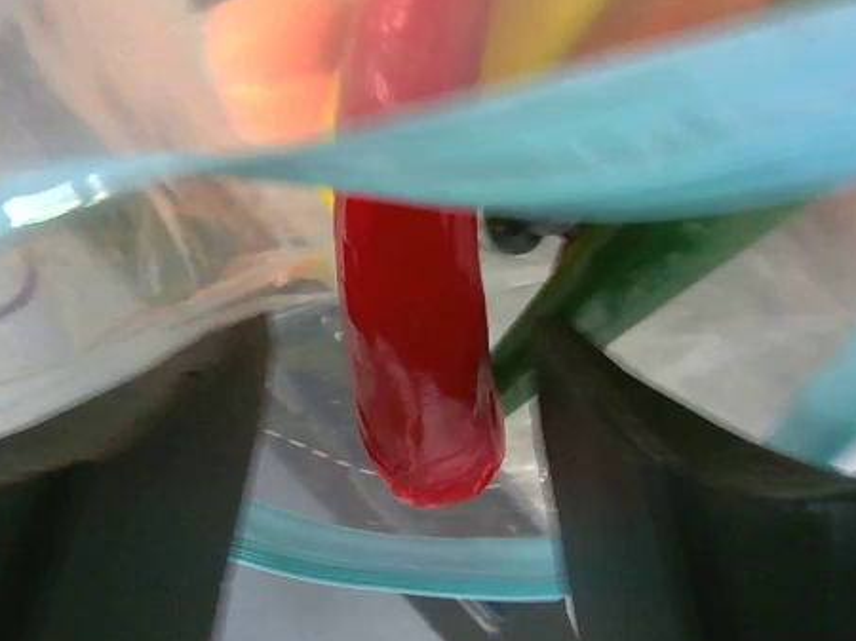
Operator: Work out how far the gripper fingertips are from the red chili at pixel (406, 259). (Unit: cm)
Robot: Approx. 2.0 cm
